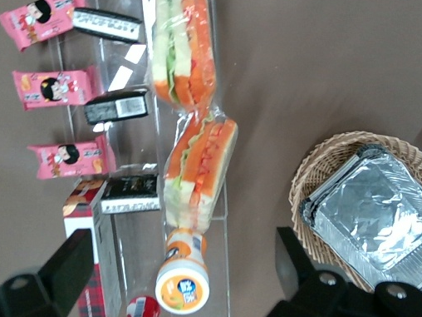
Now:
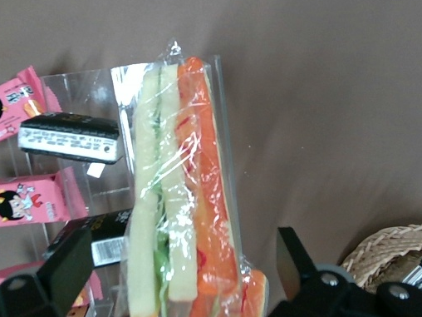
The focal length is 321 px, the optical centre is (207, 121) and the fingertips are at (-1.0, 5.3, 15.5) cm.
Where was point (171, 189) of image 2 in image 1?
[177, 30]
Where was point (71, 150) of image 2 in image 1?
[107, 29]
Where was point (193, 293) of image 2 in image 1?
[188, 74]
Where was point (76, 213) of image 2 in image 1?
[100, 94]
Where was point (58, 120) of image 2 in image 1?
[99, 10]
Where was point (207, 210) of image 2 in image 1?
[198, 40]
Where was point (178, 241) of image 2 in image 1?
[180, 52]
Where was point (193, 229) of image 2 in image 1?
[189, 48]
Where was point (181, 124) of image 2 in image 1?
out of view
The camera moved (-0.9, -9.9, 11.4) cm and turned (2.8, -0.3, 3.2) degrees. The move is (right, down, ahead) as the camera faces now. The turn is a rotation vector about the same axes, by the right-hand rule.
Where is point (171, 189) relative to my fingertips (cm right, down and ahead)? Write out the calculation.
In image 1: (177, 30)
Lens distortion: small
Corrected for the turn = (177, 30) rotated by (-2.8, 0.3, -3.2) degrees = (175, 48)
Disparity in y = 48 - 189 = -141 px
Pixels from centre = 48 - 121 = -73 px
Depth = (focal length · move down - pixels from centre · move ahead) / disparity = (321 · (-9.9) - (-73) · 11.4) / (-141) = (-3177.9 - (-832.2)) / (-141) = -2345.7 / (-141) = 16.6 cm
Right of the camera = (x - centre x) · depth / focal length = (171 - 207) · 16.6 / 321 = -1.9 cm
Down from the camera = (y - centre y) · depth / focal length = (189 - 121) · 16.6 / 321 = 3.5 cm
Offset = (right, down, depth) - fingertips = (-1.9, 3.5, 16.6) - (-1.0, 5.3, 15.5) = (-0.9, -1.8, 1.1) cm
Between the fingers? maybe
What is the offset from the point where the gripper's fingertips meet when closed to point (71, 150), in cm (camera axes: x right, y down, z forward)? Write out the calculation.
In image 1: (107, 29)
Lens distortion: small
Corrected for the turn = (107, 29) rotated by (-2.8, 0.3, -3.2) degrees = (106, 51)
Disparity in y = 51 - 150 = -99 px
Pixels from centre = 51 - 121 = -70 px
Depth = (focal length · move down - pixels from centre · move ahead) / disparity = (321 · (-9.9) - (-70) · 11.4) / (-99) = (-3177.9 - (-798)) / (-99) = -2379.9 / (-99) = 24.0 cm
Right of the camera = (x - centre x) · depth / focal length = (71 - 207) · 24.0 / 321 = -10.2 cm
Down from the camera = (y - centre y) · depth / focal length = (150 - 121) · 24.0 / 321 = 2.2 cm
Offset = (right, down, depth) - fingertips = (-10.2, 2.2, 24.0) - (-1.0, 5.3, 15.5) = (-9.2, -3.1, 8.5) cm
Between the fingers? no
